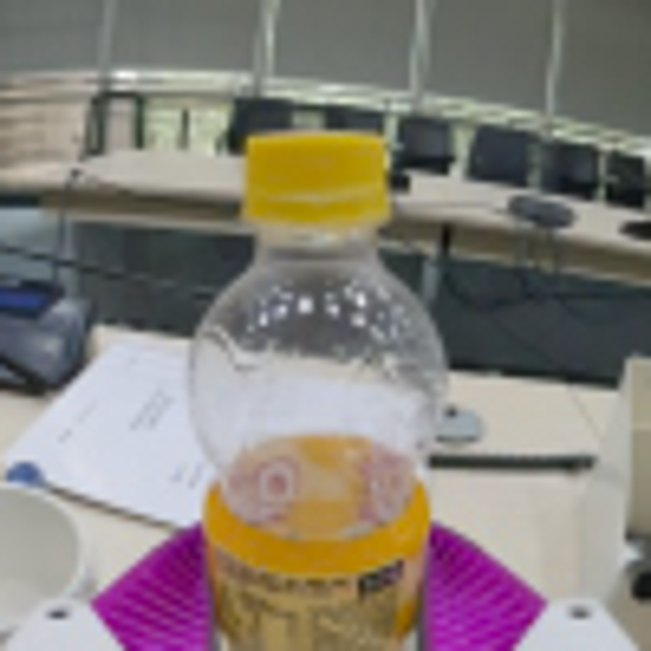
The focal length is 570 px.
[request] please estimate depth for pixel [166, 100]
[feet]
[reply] 15.1
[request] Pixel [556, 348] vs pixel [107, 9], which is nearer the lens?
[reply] pixel [556, 348]
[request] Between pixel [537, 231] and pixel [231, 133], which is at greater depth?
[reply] pixel [231, 133]
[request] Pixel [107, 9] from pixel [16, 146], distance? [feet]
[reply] 5.1
